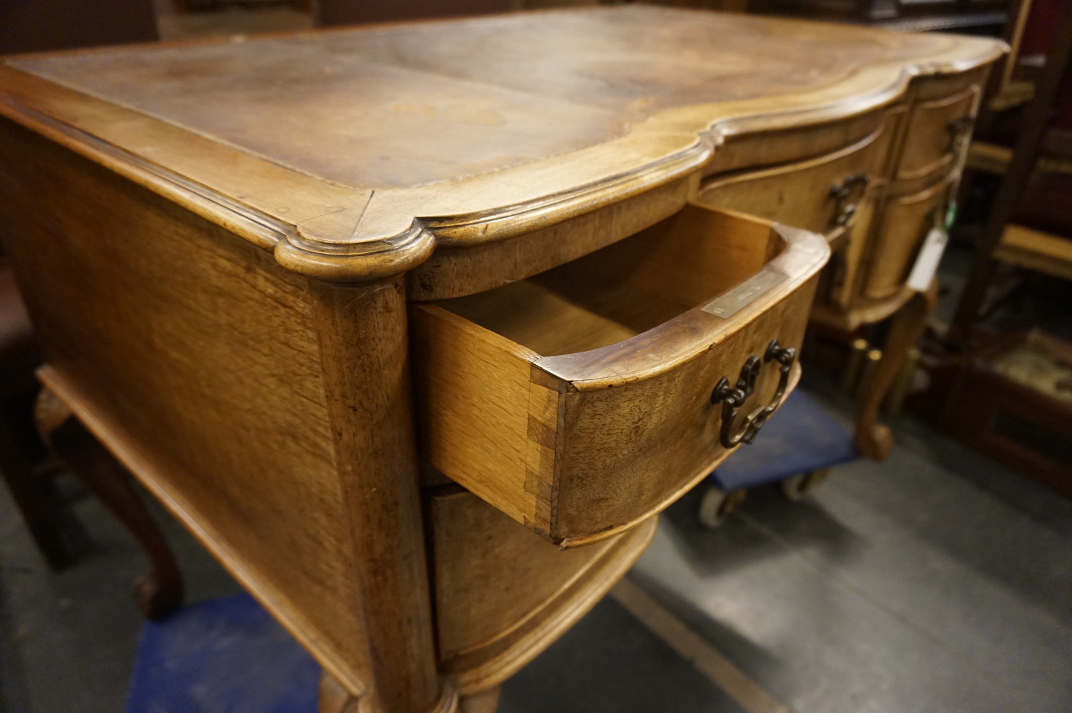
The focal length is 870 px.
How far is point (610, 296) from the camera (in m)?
0.86
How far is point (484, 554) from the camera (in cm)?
72.7
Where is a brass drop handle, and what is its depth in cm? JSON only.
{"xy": [746, 391], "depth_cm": 63.5}
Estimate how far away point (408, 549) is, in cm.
65.9
